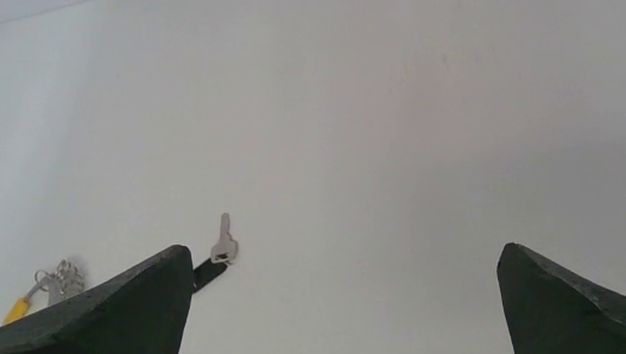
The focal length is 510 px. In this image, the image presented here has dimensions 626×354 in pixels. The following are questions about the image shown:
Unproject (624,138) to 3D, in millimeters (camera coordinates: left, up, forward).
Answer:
(-257, 32, 403)

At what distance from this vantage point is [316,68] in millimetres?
556

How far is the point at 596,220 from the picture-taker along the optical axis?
0.38 meters

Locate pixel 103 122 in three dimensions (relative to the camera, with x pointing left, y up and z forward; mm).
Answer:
(244, 63, 620)

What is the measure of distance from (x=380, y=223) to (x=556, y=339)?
0.33 meters

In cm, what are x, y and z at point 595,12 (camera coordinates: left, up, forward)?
(-27.4, 15.9, 47.8)

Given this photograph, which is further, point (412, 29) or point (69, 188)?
point (69, 188)

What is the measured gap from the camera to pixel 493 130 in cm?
44.6

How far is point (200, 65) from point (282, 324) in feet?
1.12

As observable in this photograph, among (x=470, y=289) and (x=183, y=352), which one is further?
(x=183, y=352)

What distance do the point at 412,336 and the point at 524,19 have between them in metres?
0.33

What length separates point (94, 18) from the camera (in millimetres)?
743

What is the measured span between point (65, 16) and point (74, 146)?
0.869ft

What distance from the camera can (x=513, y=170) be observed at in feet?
1.38

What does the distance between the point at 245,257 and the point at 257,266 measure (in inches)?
0.64

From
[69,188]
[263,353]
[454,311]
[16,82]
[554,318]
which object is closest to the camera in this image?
[554,318]

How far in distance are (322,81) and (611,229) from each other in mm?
311

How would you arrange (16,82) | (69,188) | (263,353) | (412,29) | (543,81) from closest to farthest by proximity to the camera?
(263,353), (543,81), (412,29), (69,188), (16,82)

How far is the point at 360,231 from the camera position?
0.44 meters

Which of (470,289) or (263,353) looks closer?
(470,289)

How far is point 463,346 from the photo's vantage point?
361 millimetres

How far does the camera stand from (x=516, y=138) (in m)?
0.43

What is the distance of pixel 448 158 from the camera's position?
0.45 m
